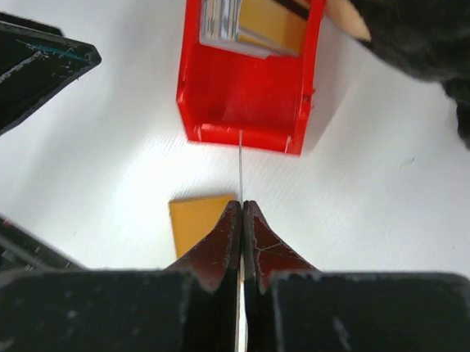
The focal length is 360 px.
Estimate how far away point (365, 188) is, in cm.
38.5
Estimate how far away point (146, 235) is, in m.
0.426
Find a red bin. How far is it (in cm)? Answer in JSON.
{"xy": [243, 92], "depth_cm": 38.8}
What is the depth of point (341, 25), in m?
0.350
